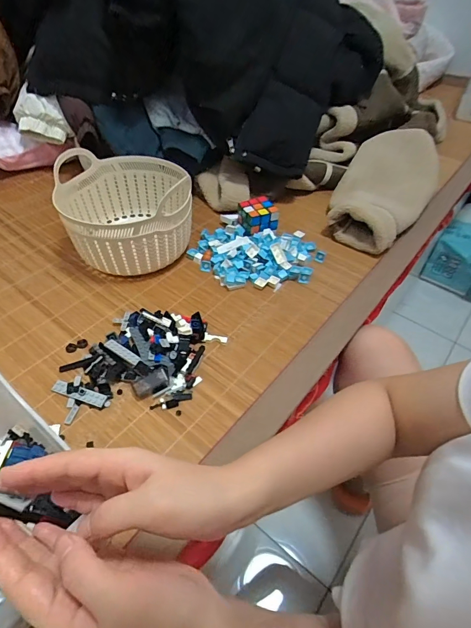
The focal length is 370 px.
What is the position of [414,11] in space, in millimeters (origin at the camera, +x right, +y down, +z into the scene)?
(640, -1080, 1330)

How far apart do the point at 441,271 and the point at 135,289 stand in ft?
3.802

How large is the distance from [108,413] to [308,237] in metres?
0.502

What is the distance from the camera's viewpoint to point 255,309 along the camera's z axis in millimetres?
611

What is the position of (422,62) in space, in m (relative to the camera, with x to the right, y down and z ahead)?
(0.689, -0.928, 1.373)

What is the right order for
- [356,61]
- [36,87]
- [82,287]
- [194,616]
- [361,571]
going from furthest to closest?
[356,61] > [36,87] > [82,287] > [361,571] > [194,616]

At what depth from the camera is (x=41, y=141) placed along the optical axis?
2.790ft

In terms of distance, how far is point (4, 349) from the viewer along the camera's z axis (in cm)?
54.0

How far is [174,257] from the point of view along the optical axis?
672mm

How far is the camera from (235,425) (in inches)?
18.70

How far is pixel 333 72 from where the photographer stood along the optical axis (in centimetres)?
93.0

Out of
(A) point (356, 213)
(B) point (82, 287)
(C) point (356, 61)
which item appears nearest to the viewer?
(B) point (82, 287)

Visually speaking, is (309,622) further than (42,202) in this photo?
No

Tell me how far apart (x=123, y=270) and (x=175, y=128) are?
1.114 ft

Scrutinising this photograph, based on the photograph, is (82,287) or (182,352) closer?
(182,352)

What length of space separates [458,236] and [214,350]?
3.705 feet

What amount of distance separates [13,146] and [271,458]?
35.96 inches

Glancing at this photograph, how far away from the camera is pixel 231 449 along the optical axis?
0.457 m

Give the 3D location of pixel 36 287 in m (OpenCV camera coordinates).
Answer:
(-0.340, -0.046, 0.634)

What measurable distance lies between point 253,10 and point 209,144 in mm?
273

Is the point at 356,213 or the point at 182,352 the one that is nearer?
the point at 182,352

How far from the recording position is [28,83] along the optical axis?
0.800 metres

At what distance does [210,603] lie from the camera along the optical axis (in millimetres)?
241
